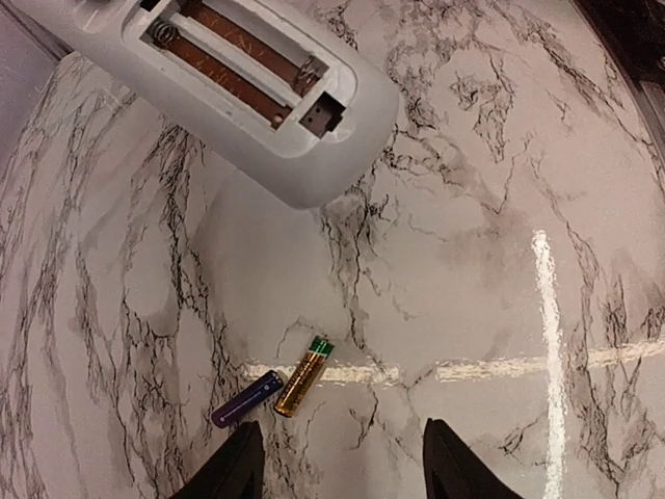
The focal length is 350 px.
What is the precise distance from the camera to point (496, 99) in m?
0.19

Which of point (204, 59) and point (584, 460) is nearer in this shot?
point (204, 59)

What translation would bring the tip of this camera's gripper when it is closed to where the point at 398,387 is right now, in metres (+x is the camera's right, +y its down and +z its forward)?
(0.027, 0.008, 0.062)

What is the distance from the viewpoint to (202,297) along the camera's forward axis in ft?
0.63

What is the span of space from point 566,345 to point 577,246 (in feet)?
0.17

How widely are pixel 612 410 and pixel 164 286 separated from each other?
26.2 centimetres

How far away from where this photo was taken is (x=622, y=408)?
124mm

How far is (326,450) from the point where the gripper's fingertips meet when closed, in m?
0.07

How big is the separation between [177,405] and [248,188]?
137mm

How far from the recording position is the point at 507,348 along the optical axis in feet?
0.49

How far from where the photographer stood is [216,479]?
0.203ft

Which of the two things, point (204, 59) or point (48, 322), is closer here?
point (204, 59)

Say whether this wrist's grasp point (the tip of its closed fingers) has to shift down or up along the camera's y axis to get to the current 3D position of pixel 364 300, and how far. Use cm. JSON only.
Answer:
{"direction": "up", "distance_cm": 3.1}

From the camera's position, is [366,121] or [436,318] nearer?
[366,121]

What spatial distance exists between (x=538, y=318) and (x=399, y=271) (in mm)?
74

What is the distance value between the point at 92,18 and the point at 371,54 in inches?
7.95

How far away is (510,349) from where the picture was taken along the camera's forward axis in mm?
148

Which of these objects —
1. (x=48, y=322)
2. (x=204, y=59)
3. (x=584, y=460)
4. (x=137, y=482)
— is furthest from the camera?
(x=48, y=322)

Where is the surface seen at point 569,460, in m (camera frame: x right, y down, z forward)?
(0.111, 0.097, 0.123)

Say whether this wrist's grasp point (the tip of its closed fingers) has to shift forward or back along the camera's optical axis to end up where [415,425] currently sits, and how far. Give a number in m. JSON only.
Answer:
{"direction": "forward", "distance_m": 0.055}

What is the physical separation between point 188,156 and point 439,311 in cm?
19.7

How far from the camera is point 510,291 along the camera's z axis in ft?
0.51

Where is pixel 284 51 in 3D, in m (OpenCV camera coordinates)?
(-0.014, -0.053, 0.079)

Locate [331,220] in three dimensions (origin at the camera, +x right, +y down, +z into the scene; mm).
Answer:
(-4, -19, 189)

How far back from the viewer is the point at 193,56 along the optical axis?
3.00 inches

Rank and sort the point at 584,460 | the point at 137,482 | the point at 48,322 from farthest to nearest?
the point at 48,322 → the point at 137,482 → the point at 584,460

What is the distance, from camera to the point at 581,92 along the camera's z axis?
0.18 meters
